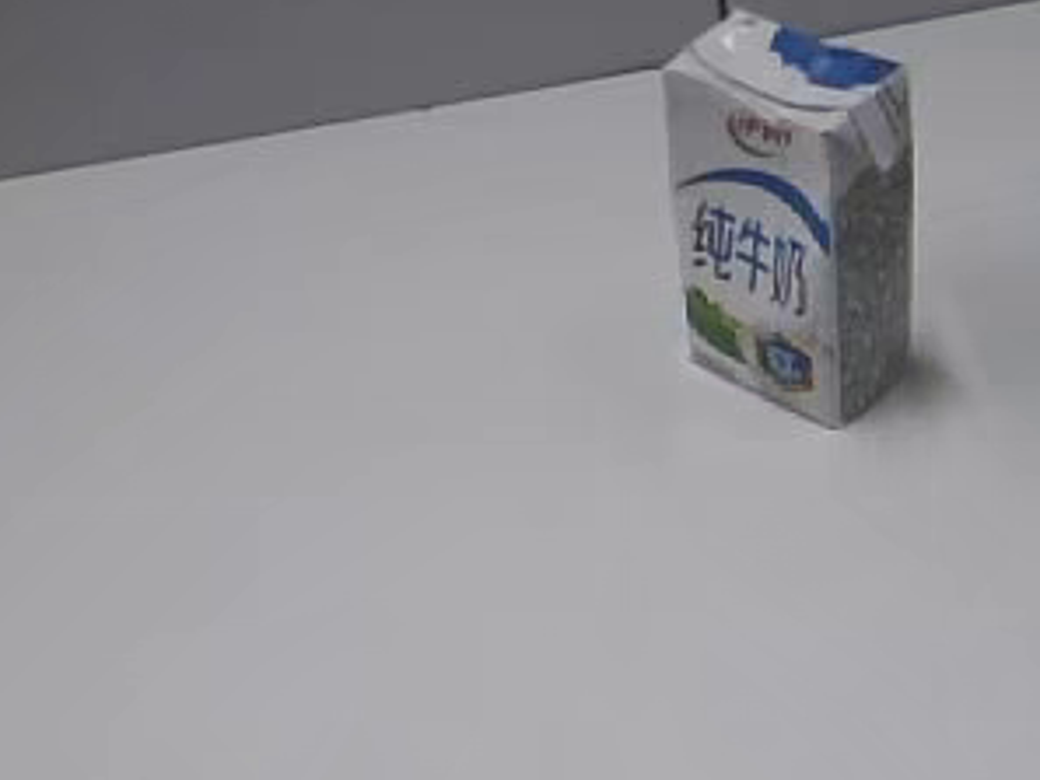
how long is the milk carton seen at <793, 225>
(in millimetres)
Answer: Somewhere around 115 mm.
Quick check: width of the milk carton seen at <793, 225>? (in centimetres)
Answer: Probably around 7 cm.
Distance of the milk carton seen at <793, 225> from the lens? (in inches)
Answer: Roughly 19 in from the viewpoint.
